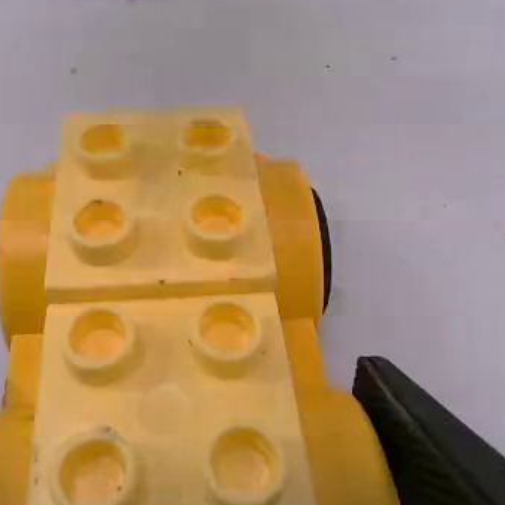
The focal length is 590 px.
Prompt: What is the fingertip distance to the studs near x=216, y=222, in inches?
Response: Around 1.2 inches, I'd say.

